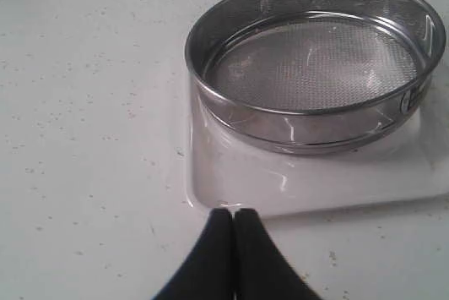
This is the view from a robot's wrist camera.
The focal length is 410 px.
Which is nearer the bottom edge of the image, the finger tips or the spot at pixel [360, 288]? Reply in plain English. The spot at pixel [360, 288] is nearer the bottom of the image than the finger tips.
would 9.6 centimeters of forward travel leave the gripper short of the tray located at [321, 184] Yes
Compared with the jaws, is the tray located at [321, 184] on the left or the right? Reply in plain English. Relative to my fingers, the tray located at [321, 184] is on my right.
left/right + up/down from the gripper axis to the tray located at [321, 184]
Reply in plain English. Aligning the claw with the tray located at [321, 184] in the gripper's own frame takes 7 centimeters to the right and 7 centimeters down.
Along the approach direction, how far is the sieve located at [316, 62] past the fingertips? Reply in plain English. The fingertips would come level with the sieve located at [316, 62] after a forward move of 29 centimeters.
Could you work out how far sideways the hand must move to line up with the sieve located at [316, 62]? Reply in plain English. The left/right displacement of the sieve located at [316, 62] relative to the tool tip is 8 centimeters to the right.
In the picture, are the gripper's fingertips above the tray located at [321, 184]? No.
